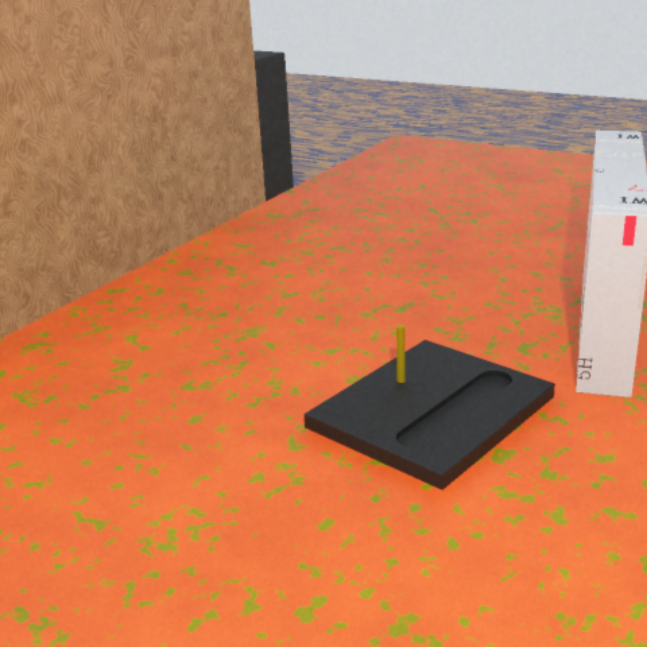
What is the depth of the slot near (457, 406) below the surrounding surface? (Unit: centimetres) roughly 0.4 cm
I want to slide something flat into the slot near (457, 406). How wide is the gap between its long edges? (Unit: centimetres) roughly 2.0 cm
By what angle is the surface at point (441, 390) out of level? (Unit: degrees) roughly 1°
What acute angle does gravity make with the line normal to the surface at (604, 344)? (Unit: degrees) roughly 90°
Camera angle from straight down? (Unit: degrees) roughly 64°
